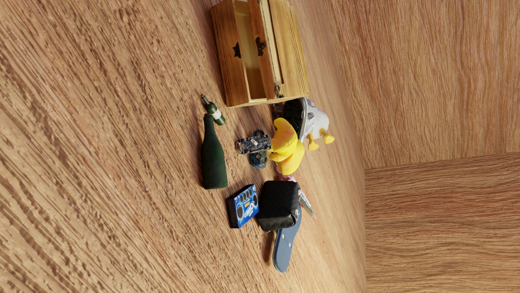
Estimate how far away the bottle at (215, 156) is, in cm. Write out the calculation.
Opposite edges: (209, 113), (215, 189)
Physical size parallel to the image plane ≈ 17.3 cm
Size in the image = √((215 - 209)² + (189 - 113)²) = 76 px
Focal length ≈ 370 px
Distance from the camera = focal length · physical size / size in the image = 370 · 17.3 / 76 = 84.2 cm
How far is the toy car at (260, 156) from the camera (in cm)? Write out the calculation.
Opposite edges: (256, 129), (259, 168)
Physical size parallel to the image plane ≈ 11.8 cm
Size in the image = √((259 - 256)² + (168 - 129)²) = 39 px
Distance from the camera = focal length · physical size / size in the image = 370 · 11.8 / 39 = 111.9 cm
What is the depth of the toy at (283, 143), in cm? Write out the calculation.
Opposite edges: (273, 120), (299, 165)
Physical size parallel to the image plane ≈ 16.1 cm
Size in the image = √((299 - 273)² + (165 - 120)²) = 52 px
Distance from the camera = focal length · physical size / size in the image = 370 · 16.1 / 52 = 114.6 cm
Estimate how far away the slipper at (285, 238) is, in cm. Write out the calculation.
Opposite edges: (299, 203), (279, 272)
Physical size parallel to the image plane ≈ 23.1 cm
Size in the image = √((299 - 279)² + (272 - 203)²) = 72 px
Distance from the camera = focal length · physical size / size in the image = 370 · 23.1 / 72 = 118.7 cm
